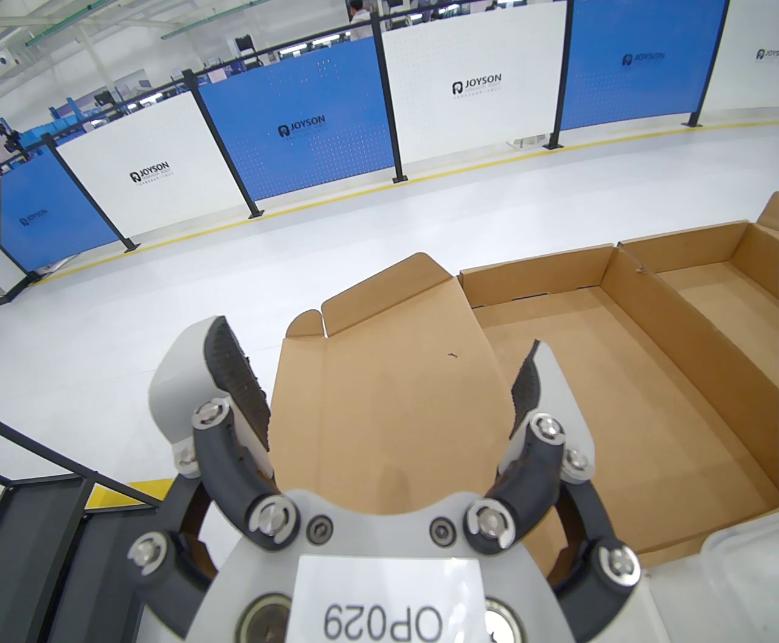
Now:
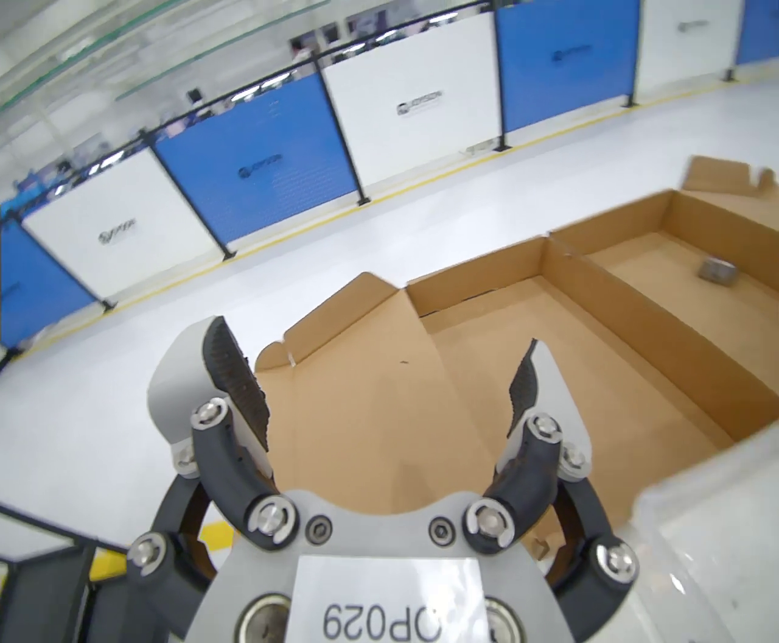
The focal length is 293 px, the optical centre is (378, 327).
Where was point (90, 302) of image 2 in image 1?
[114, 239]
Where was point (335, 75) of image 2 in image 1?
[390, 42]
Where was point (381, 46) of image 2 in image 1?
[443, 19]
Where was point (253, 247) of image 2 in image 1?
[281, 209]
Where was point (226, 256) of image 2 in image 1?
[253, 214]
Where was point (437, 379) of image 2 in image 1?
[490, 378]
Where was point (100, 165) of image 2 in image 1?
[139, 103]
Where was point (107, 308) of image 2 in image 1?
[129, 248]
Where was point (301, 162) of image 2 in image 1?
[342, 129]
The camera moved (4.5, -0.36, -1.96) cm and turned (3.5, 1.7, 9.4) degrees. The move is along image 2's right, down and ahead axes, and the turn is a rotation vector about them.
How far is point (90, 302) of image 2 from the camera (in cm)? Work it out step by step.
In image 1: (114, 239)
Lens distortion: too large to triangulate
Depth by eye ≈ 278.9 cm
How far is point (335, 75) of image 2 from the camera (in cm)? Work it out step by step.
In image 1: (390, 42)
Lens distortion: too large to triangulate
Depth by eye ≈ 221.5 cm
